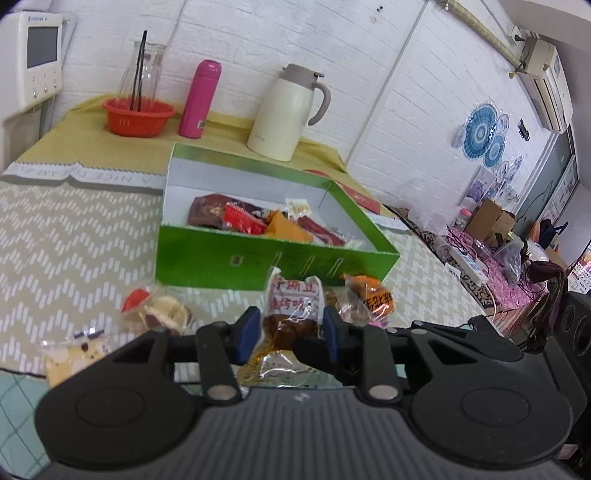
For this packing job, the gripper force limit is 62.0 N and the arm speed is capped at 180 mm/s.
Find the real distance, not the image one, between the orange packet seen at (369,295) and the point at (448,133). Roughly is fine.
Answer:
108 cm
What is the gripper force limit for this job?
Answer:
The gripper force limit is 62.0 N.
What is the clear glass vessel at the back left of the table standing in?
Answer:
It is standing in a red plastic basin.
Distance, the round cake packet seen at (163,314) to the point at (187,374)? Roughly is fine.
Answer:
5 cm
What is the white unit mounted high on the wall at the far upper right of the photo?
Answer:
It looks like an air conditioner.
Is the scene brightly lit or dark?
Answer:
The scene is brightly lit.
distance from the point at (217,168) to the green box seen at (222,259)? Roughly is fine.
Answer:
21 cm
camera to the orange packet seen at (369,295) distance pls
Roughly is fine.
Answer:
30 cm
